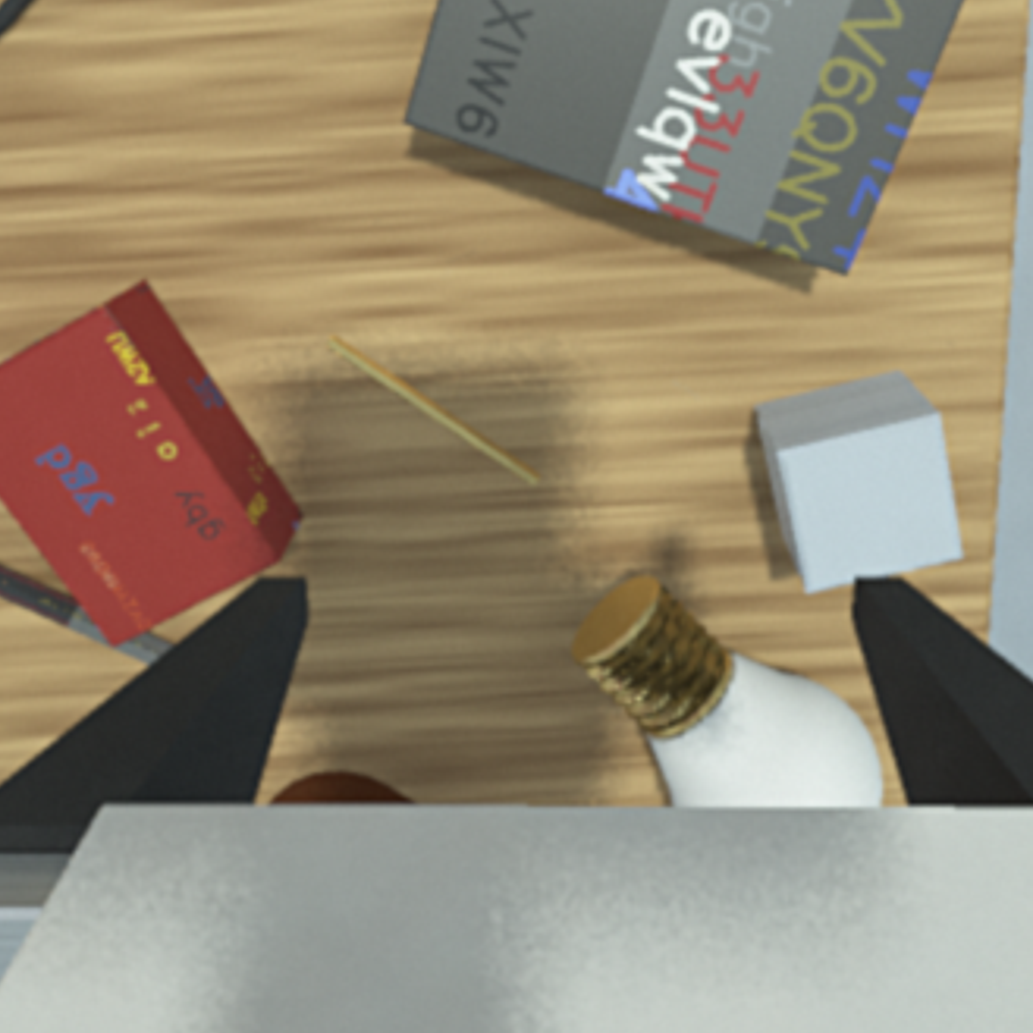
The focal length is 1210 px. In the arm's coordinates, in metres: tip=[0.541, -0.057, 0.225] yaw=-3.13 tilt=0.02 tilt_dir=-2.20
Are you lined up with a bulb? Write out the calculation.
Bulb: at (723, 711)
Going straight down, the gripper lands at: (572, 311)
Gap right in the picture ≈ 0.032 m
Gap up in the picture ≈ -0.077 m
Picture right, in the arm's axes = (cos(yaw), sin(yaw)) = (cos(-3.13), sin(-3.13)) = (-1.000, -0.012)
Picture up, in the arm's axes = (-sin(yaw), cos(yaw)) = (0.012, -1.000)
Move = gap right · picture right + gap up · picture up = 0.032 · (-1.000, -0.012) + (-0.077) · (0.012, -1.000) = (-0.033, 0.077) m
Goal = tip + move = (0.541, -0.057) + (-0.033, 0.077) = (0.508, 0.020) m
Length of the move = √((-0.033)² + 0.077²) = 0.084 m
Lined up (within 0.02 m)? 0.084 ≥ 0.02, so no
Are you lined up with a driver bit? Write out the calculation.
Driver bit: at (431, 409)
Going straight down, the gripper lands at: (572, 311)
Gap right in the picture ≈ -0.031 m
Gap up in the picture ≈ -0.022 m
Picture right, in the arm's axes = (cos(yaw), sin(yaw)) = (cos(-3.13), sin(-3.13)) = (-1.000, -0.012)
Picture up, in the arm's axes = (-sin(yaw), cos(yaw)) = (0.012, -1.000)
Move = gap right · picture right + gap up · picture up = -0.031 · (-1.000, -0.012) + (-0.022) · (0.012, -1.000) = (0.031, 0.022) m
Goal = tip + move = (0.541, -0.057) + (0.031, 0.022) = (0.572, -0.035) m
Length of the move = √(0.031² + 0.022²) = 0.038 m
Lined up (within 0.02 m)? 0.038 ≥ 0.02, so no
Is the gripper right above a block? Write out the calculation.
Block: at (861, 478)
Going straight down, the gripper lands at: (572, 311)
Gap right in the picture ≈ 0.058 m
Gap up in the picture ≈ -0.027 m
Picture right, in the arm's axes = (cos(yaw), sin(yaw)) = (cos(-3.13), sin(-3.13)) = (-1.000, -0.012)
Picture up, in the arm's axes = (-sin(yaw), cos(yaw)) = (0.012, -1.000)
Move = gap right · picture right + gap up · picture up = 0.058 · (-1.000, -0.012) + (-0.027) · (0.012, -1.000) = (-0.058, 0.026) m
Goal = tip + move = (0.541, -0.057) + (-0.058, 0.026) = (0.483, -0.031) m
Length of the move = √((-0.058)² + 0.026²) = 0.064 m
Lined up (within 0.02 m)? 0.064 ≥ 0.02, so no
